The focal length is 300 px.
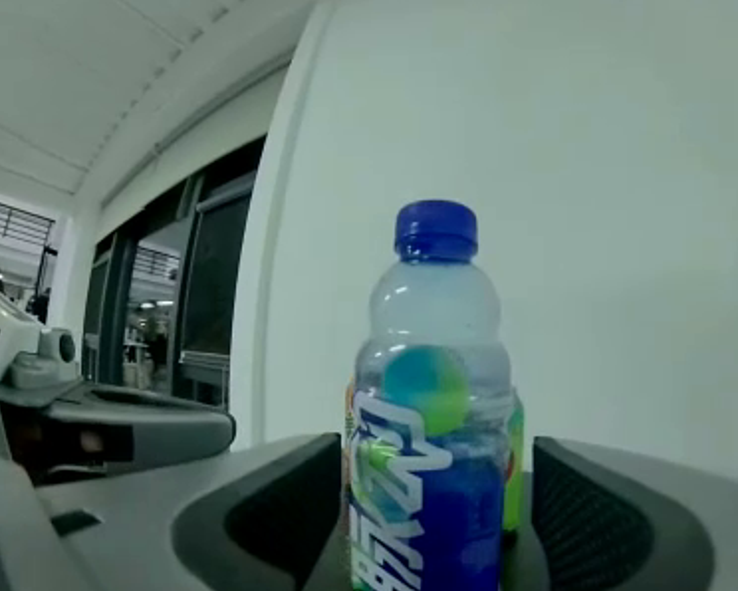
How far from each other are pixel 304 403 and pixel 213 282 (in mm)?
980

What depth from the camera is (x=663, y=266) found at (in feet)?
0.986

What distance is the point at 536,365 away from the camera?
387 mm

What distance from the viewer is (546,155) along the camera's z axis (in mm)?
426

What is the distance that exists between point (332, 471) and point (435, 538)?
0.046 meters

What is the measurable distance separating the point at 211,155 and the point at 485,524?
1871 mm

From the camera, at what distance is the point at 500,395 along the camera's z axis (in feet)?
0.336

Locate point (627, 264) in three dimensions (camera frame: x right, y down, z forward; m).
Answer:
(0.371, -0.046, 0.332)

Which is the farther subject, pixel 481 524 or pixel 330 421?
pixel 330 421

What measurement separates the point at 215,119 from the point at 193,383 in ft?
4.806

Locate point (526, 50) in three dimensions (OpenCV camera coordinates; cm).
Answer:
(30.9, -53.4, 47.5)

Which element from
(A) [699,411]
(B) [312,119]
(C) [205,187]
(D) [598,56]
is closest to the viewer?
(A) [699,411]

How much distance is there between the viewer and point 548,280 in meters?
0.397

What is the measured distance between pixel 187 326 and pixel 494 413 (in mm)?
1634

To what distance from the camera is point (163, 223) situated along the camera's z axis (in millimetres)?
2130

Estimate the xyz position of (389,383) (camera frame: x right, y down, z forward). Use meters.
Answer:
(0.007, 0.034, 0.112)

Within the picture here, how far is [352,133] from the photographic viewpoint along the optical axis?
2.248 ft

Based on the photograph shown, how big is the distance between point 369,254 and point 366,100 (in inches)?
16.72

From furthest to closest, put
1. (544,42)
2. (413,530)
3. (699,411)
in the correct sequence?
(544,42) > (699,411) > (413,530)

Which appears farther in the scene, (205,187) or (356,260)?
(205,187)

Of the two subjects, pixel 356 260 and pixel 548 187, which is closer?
pixel 548 187

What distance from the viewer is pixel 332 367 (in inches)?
23.24

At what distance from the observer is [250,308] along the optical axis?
2.363ft
